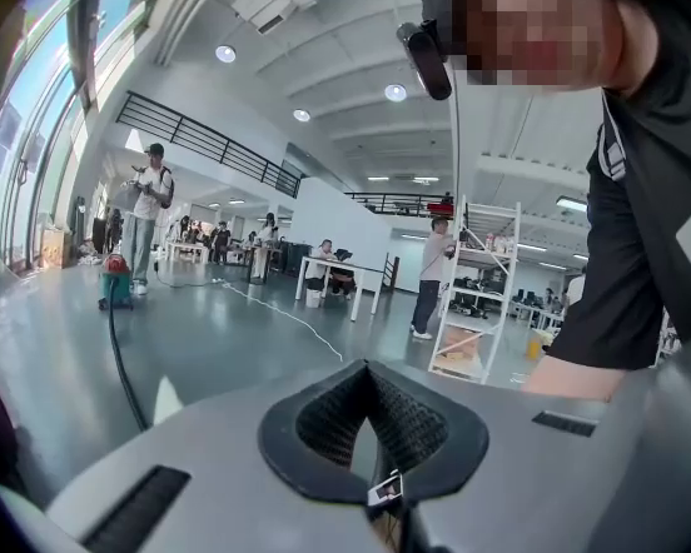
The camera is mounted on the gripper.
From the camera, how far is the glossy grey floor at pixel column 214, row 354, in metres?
1.169
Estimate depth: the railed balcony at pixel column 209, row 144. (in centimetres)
399.6
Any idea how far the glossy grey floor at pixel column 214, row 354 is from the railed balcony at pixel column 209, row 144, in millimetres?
5763
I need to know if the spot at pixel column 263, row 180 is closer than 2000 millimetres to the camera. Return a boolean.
False
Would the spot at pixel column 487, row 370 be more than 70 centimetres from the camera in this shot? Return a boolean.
True
